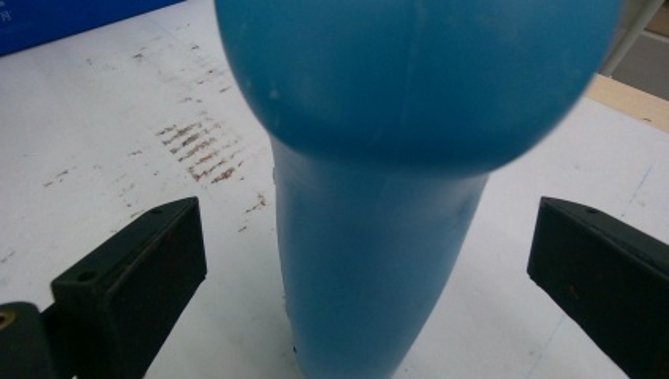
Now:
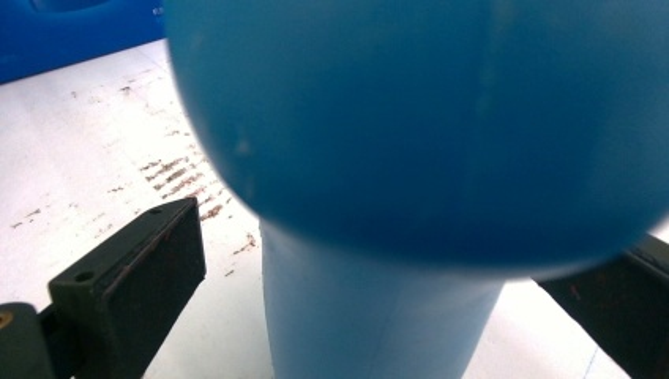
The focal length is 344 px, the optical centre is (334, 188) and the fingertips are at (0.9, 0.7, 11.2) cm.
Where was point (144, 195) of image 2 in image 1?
[161, 157]
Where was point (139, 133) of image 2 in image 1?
[154, 99]
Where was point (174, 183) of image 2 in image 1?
[189, 147]
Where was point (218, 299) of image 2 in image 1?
[233, 252]
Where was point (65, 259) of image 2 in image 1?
[92, 216]
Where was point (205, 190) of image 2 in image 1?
[218, 154]
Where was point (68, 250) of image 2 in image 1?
[97, 207]
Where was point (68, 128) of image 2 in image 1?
[86, 94]
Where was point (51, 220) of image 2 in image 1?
[78, 180]
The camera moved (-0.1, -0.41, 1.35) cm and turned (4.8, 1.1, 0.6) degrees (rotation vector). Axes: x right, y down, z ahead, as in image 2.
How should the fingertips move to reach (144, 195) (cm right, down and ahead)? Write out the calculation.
Same point in image 1: (161, 157)
Lens distortion: small
Without the rotation = (161, 157) rotated by (-4.8, -1.1, -0.6) degrees = (153, 188)
Disparity in x = 153 − 144 = 9 px, too small to triangulate
Depth by eye ≈ 21.2 cm
Right of the camera = (x − centre x) × depth ÷ focal length = (144 − 334) × 21.2 ÷ 344 = -11.7 cm
Down from the camera = (y − centre y) × depth ÷ focal length = (195 − 188) × 21.2 ÷ 344 = 0.4 cm
From the fingertips = (right, down, depth) − fingertips = (-11.7, 0.4, 21.2) − (0.9, 0.7, 11.2) = (-12.6, -0.3, 10.0) cm
Would closing now pinch that exact spot? no
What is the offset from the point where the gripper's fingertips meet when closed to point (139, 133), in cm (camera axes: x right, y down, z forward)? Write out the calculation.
Same point in image 1: (154, 99)
Lens distortion: small
Without the rotation = (154, 99) rotated by (-4.8, -1.1, -0.6) degrees = (148, 130)
Disparity in x = 148 − 139 = 9 px, too small to triangulate
Depth by eye ≈ 25.7 cm
Right of the camera = (x − centre x) × depth ÷ focal length = (139 − 334) × 25.7 ÷ 344 = -14.6 cm
Down from the camera = (y − centre y) × depth ÷ focal length = (133 − 188) × 25.7 ÷ 344 = -4.1 cm
From the fingertips = (right, down, depth) − fingertips = (-14.6, -4.1, 25.7) − (0.9, 0.7, 11.2) = (-15.5, -4.8, 14.5) cm
Would closing now pinch that exact spot? no
